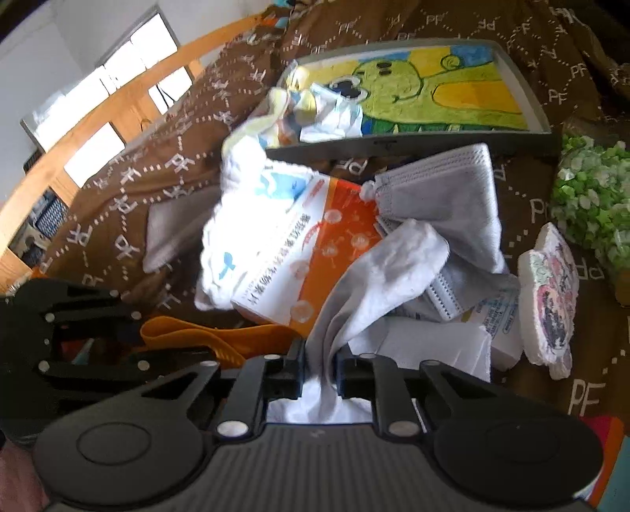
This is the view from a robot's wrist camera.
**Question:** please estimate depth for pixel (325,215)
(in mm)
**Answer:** 214 millimetres

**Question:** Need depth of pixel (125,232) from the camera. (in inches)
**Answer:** 11.2 inches

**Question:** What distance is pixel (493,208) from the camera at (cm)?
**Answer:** 12.6 centimetres

